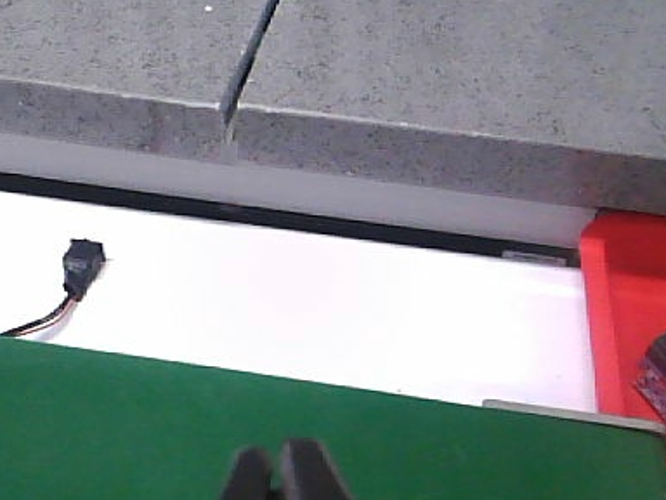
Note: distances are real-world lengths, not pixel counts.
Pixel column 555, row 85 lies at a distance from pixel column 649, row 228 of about 98 mm.
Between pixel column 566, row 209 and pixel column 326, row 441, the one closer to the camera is pixel column 326, row 441.
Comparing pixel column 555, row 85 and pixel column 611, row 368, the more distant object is pixel column 555, row 85.
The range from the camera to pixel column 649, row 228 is 510 mm.
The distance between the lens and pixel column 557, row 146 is 475 mm.
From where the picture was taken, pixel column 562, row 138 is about 479 mm away.
